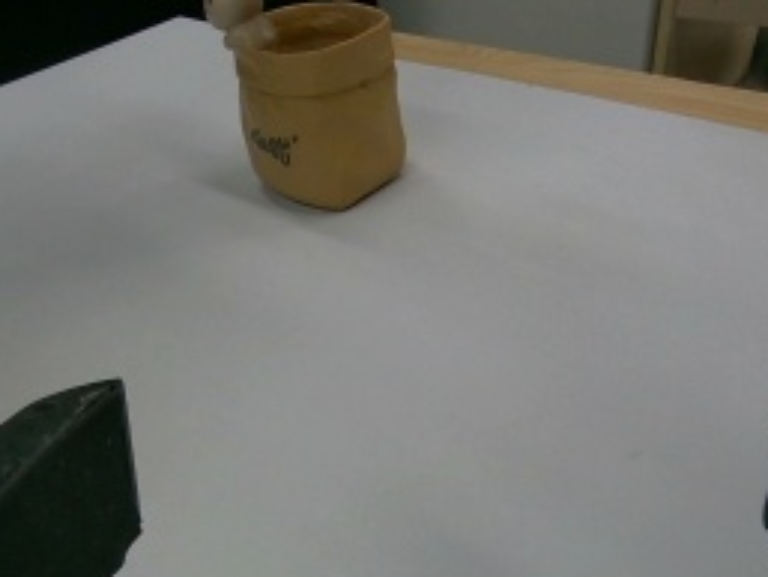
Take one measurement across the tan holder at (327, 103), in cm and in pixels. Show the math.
True size ≈ 7.4 cm
Opposite edges: (242, 114), (396, 99)
Size in the image = √((396 − 242)² + (114 − 99)²) = 155 px
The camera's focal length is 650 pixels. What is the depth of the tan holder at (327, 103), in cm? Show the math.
Depth = focal length × true size / size in the image = 650 × 7.4 / 155 = 31.0 cm
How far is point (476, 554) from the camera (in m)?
0.18
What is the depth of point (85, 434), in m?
0.08
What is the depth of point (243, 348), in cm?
25.6
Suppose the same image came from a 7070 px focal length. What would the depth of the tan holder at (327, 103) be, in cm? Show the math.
Depth = focal length × true size / size in the image = 7070 × 7.4 / 155 = 337.5 cm
